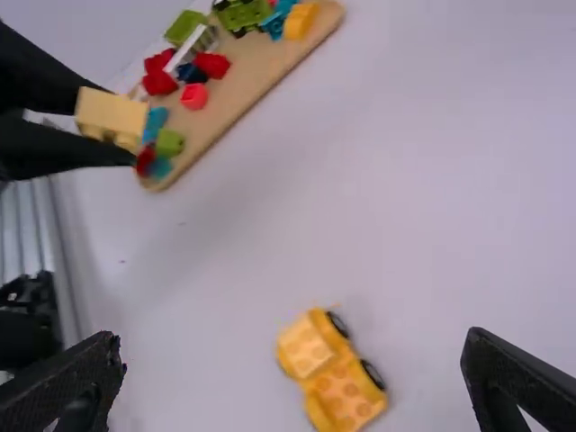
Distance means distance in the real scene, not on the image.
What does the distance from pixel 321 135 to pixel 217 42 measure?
306 millimetres

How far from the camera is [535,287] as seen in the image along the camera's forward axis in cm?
25.8

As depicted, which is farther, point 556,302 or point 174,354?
point 174,354

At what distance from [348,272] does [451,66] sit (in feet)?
0.796

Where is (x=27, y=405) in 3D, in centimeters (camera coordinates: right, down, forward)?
(-4.7, 3.4, 6.4)

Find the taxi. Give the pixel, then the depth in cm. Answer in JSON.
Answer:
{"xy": [332, 369], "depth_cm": 27.8}

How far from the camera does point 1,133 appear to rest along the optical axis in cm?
16.0

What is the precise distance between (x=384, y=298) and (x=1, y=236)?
630mm

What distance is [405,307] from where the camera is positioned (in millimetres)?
293

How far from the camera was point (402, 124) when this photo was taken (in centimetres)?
36.5

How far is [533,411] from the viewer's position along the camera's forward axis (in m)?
0.068

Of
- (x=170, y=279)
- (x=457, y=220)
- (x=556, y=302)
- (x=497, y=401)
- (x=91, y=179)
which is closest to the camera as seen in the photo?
(x=497, y=401)

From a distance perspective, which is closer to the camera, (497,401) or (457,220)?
(497,401)

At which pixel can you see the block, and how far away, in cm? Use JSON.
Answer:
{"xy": [112, 118], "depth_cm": 17.8}

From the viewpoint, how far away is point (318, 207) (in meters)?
0.371

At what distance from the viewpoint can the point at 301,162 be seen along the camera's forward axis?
0.406m

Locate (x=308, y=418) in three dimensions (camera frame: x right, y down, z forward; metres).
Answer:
(0.016, 0.166, 0.292)

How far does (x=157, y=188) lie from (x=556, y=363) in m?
0.462

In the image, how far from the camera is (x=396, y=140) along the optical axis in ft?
1.183
